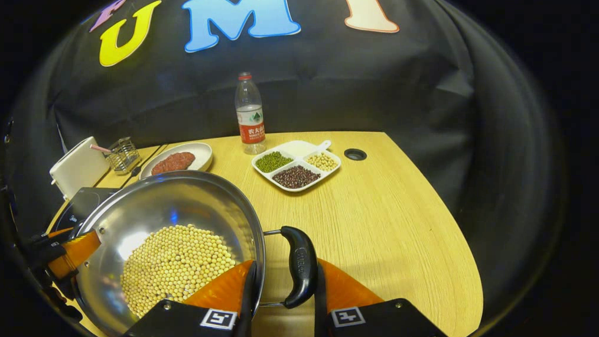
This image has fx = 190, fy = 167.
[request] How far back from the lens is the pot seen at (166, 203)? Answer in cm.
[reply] 21
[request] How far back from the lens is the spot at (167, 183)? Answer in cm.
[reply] 21
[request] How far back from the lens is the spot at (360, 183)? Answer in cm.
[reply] 35
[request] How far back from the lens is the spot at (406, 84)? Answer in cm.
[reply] 45
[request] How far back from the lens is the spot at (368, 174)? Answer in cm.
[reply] 37
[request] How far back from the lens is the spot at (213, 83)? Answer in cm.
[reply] 47
